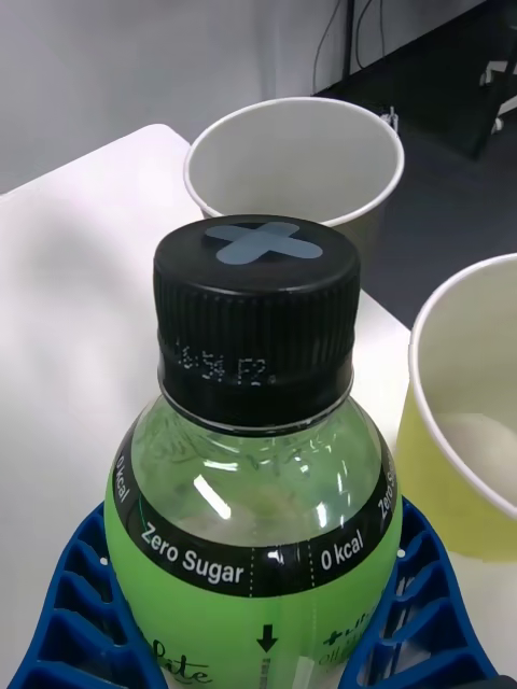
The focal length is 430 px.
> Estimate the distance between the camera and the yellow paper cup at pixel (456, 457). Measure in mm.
239 mm
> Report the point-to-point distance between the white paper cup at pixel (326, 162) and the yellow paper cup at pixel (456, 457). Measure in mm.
386 mm
